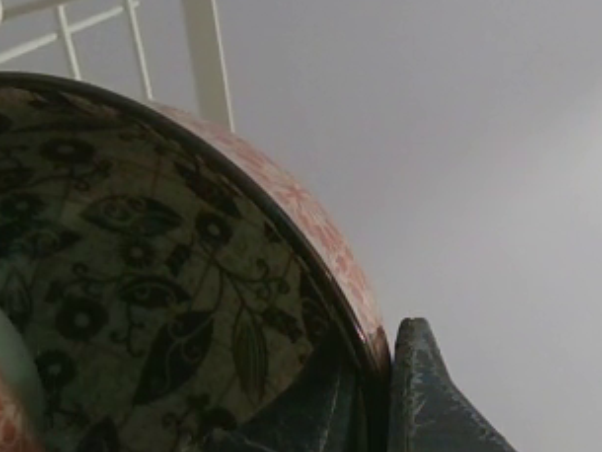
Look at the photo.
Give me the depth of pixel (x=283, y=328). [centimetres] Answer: Around 15.4 cm.
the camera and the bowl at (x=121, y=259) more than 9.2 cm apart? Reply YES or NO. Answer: YES.
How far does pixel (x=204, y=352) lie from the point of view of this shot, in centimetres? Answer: Roughly 16.8 cm from the viewpoint.
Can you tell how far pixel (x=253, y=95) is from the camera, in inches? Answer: It's 22.9 in away.
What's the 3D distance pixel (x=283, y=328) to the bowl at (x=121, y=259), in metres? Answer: approx 0.044 m
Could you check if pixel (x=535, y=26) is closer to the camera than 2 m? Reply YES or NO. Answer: YES.
